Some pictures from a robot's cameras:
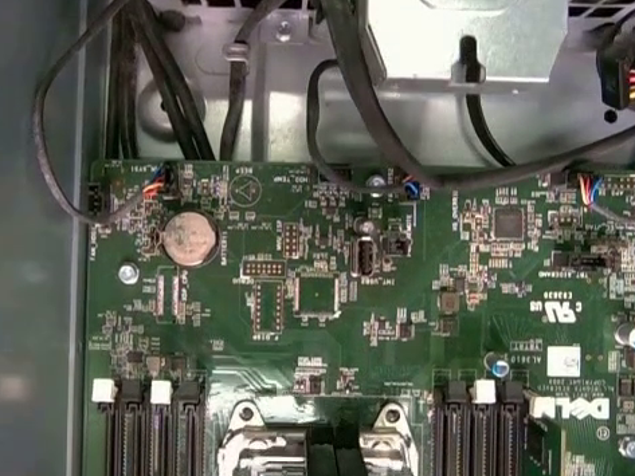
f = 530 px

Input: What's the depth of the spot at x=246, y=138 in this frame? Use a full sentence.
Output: From where the picture was taken, the spot at x=246, y=138 is about 21.9 centimetres away.
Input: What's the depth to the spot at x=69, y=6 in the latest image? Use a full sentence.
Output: The distance from the camera to the spot at x=69, y=6 in the latest image is 18.1 centimetres.
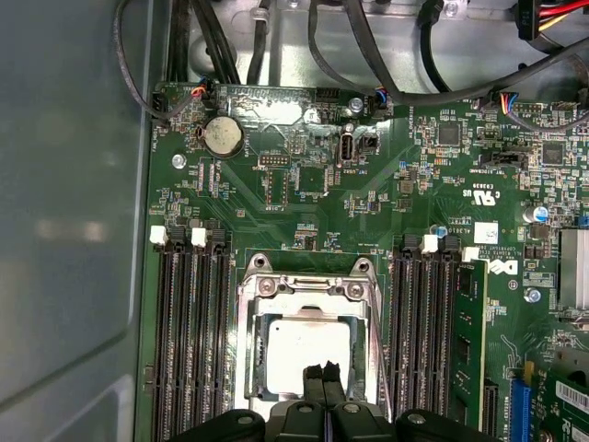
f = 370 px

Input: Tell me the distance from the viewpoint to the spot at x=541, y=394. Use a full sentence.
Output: The distance from the camera to the spot at x=541, y=394 is 17.7 centimetres.
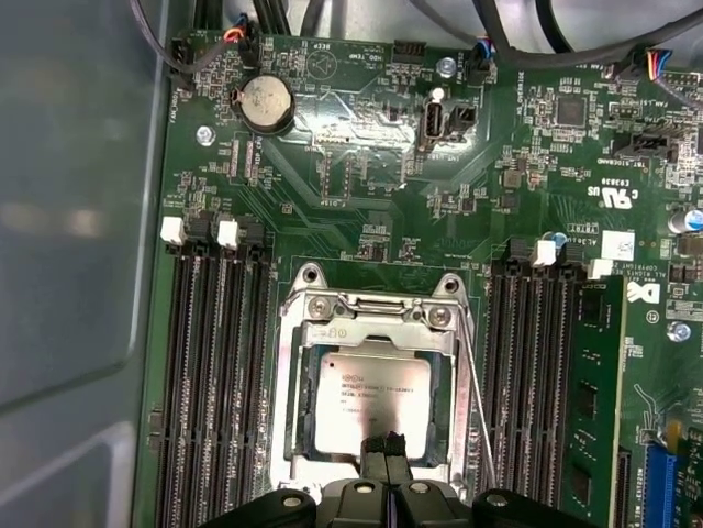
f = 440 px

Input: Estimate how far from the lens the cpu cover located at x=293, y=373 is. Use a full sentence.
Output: The z-distance from the camera to the cpu cover located at x=293, y=373 is 17.0 centimetres.
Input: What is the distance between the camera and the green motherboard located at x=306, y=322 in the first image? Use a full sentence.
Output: The z-distance from the camera to the green motherboard located at x=306, y=322 in the first image is 20.6 centimetres.
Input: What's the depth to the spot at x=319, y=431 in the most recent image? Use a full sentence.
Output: The distance between the lens and the spot at x=319, y=431 in the most recent image is 16.4 centimetres.
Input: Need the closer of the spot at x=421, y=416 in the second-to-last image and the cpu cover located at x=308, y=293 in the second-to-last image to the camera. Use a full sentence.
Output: Comparing the spot at x=421, y=416 in the second-to-last image with the cpu cover located at x=308, y=293 in the second-to-last image, the nearer to the camera is the spot at x=421, y=416 in the second-to-last image.
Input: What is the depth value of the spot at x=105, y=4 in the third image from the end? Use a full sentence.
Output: Seen from the camera, the spot at x=105, y=4 in the third image from the end lies at a depth of 19.9 centimetres.
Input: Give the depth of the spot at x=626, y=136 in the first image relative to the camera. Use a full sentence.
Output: Along the camera's viewing axis, the spot at x=626, y=136 in the first image is 19.6 centimetres out.
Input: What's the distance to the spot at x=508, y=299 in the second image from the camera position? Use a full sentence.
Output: The spot at x=508, y=299 in the second image is at a depth of 19.7 centimetres.
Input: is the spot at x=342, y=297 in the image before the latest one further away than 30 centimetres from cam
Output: no
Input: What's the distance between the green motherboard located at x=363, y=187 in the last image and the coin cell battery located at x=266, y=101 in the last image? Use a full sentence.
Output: The distance of the green motherboard located at x=363, y=187 in the last image from the coin cell battery located at x=266, y=101 in the last image is about 5.0 centimetres.
